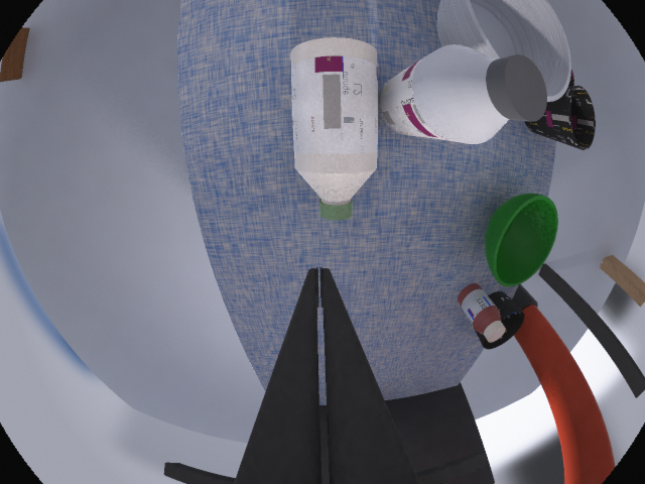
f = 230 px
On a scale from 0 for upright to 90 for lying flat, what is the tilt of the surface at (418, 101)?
0 deg
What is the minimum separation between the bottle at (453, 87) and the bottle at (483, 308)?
0.235 meters
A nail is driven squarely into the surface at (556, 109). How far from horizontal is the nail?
4 deg
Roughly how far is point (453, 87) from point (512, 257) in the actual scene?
0.278 meters
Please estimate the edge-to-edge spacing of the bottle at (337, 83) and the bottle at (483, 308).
0.227 meters
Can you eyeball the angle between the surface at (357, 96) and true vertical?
67 deg
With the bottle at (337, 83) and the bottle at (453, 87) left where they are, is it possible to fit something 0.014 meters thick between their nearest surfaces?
no
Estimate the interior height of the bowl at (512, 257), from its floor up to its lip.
0.059 meters
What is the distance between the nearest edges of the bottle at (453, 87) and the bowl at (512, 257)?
0.112 meters
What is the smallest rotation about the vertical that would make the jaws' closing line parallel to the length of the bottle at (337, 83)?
89 deg
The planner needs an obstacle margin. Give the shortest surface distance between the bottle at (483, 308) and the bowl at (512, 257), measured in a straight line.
0.039 meters
